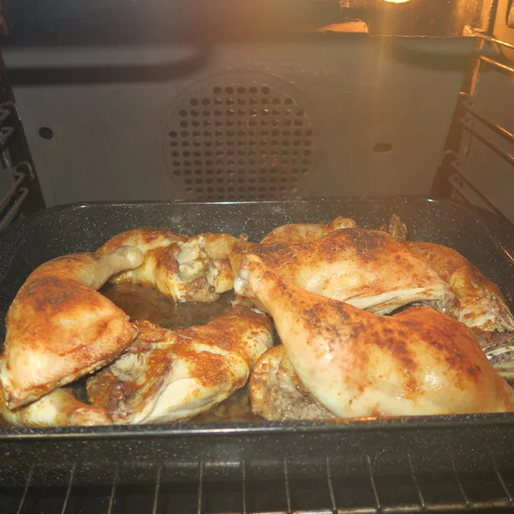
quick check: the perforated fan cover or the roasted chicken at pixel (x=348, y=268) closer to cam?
roasted chicken
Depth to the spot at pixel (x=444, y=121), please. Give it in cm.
68.9
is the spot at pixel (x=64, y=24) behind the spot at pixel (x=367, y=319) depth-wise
yes
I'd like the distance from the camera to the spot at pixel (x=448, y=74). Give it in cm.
66.6
